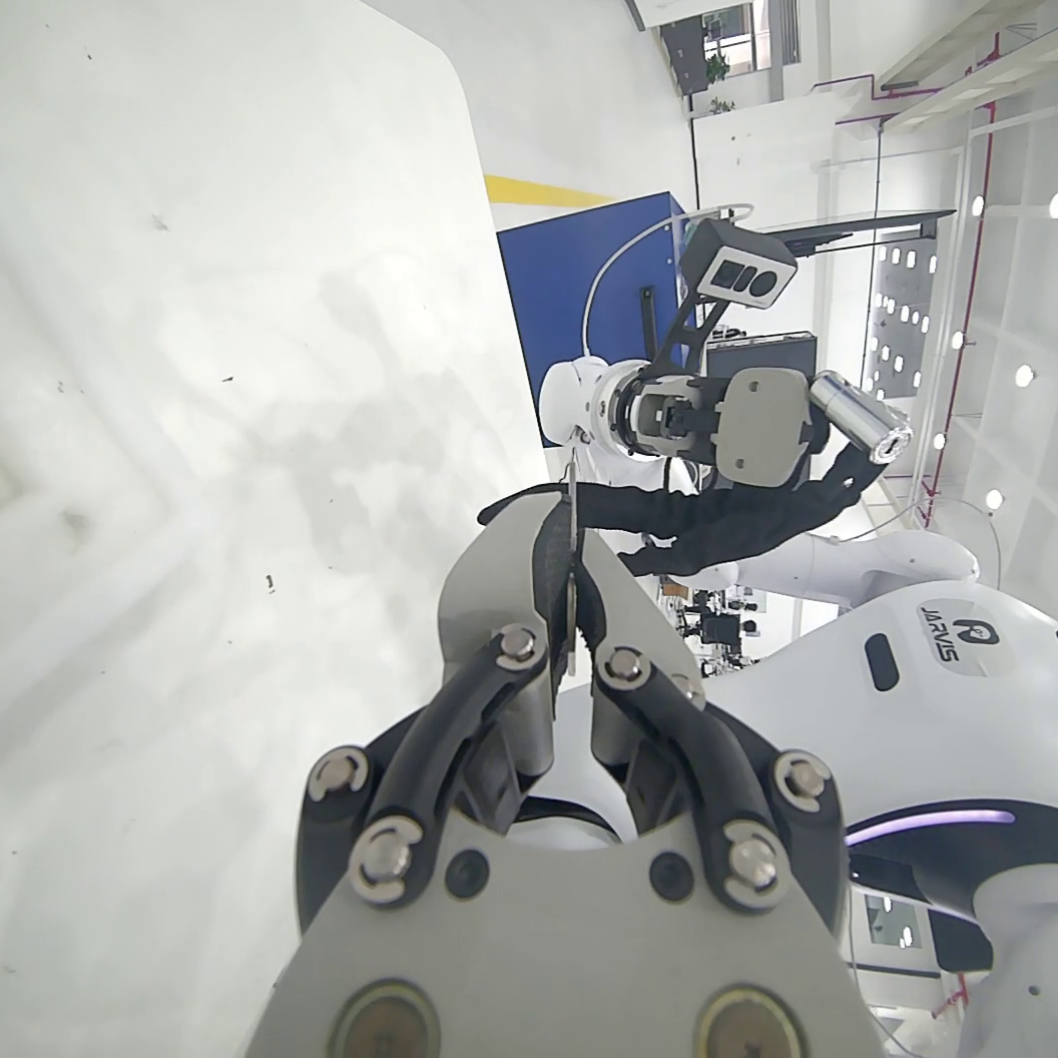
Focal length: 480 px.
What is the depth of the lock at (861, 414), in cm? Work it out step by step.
Physical span: about 5.4 cm
Endpoints: (819, 373), (900, 451)
Span in pixels = sqrt((900 - 819)^2 + (451 - 373)^2) = 112 px
Distance from the camera = focal length * physical span / span in pixels = 480 * 5.4 / 112 = 23.1 cm
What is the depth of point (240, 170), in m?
0.280
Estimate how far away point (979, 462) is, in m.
5.621
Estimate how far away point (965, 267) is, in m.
5.481
